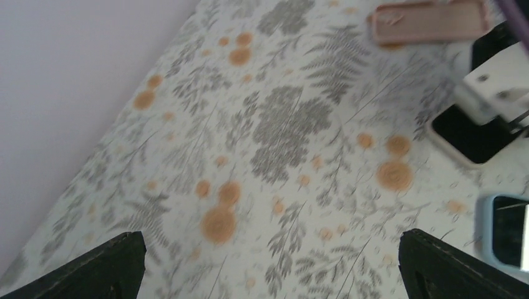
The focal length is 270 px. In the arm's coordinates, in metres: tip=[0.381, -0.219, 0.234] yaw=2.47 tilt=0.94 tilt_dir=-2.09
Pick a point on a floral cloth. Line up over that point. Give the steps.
Floral cloth: pixel (271, 166)
Going straight down, the gripper lands at: (316, 275)
Error right in the image ≈ -0.048 m
Error up in the image ≈ 0.132 m
Image right, in the arm's axes = (cos(yaw), sin(yaw)) = (cos(2.47), sin(2.47)) = (-0.783, 0.622)
Image up, in the arm's axes = (-sin(yaw), cos(yaw)) = (-0.622, -0.783)
Move = error right × image right + error up × image up = -0.048 × (-0.783, 0.622) + 0.132 × (-0.622, -0.783) = (-0.045, -0.133) m
New position = tip + move = (0.381, -0.219) + (-0.045, -0.133) = (0.336, -0.352) m
Length of the move = √((-0.045)² + (-0.133)²) = 0.140 m
Lined up before the move (within 0.02 m)? 0.140 ≥ 0.02, so no
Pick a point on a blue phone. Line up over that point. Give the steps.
Blue phone: pixel (506, 216)
Going straight down, the gripper lands at: (316, 275)
Error right in the image ≈ 0.191 m
Error up in the image ≈ 0.050 m
Image right, in the arm's axes = (cos(yaw), sin(yaw)) = (cos(2.47), sin(2.47)) = (-0.783, 0.622)
Image up, in the arm's axes = (-sin(yaw), cos(yaw)) = (-0.622, -0.783)
Move = error right × image right + error up × image up = 0.191 × (-0.783, 0.622) + 0.050 × (-0.622, -0.783) = (-0.181, 0.080) m
New position = tip + move = (0.381, -0.219) + (-0.181, 0.080) = (0.200, -0.139) m
Length of the move = √((-0.181)² + 0.080²) = 0.198 m
Lined up before the move (within 0.02 m)? 0.198 ≥ 0.02, so no
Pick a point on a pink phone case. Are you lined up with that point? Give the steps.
Pink phone case: pixel (410, 22)
Going straight down, the gripper lands at: (316, 275)
Error right in the image ≈ 0.176 m
Error up in the image ≈ 0.348 m
Image right, in the arm's axes = (cos(yaw), sin(yaw)) = (cos(2.47), sin(2.47)) = (-0.783, 0.622)
Image up, in the arm's axes = (-sin(yaw), cos(yaw)) = (-0.622, -0.783)
Move = error right × image right + error up × image up = 0.176 × (-0.783, 0.622) + 0.348 × (-0.622, -0.783) = (-0.354, -0.163) m
New position = tip + move = (0.381, -0.219) + (-0.354, -0.163) = (0.027, -0.382) m
Length of the move = √((-0.354)² + (-0.163)²) = 0.390 m
Lined up (within 0.02 m)? 0.390 ≥ 0.02, so no
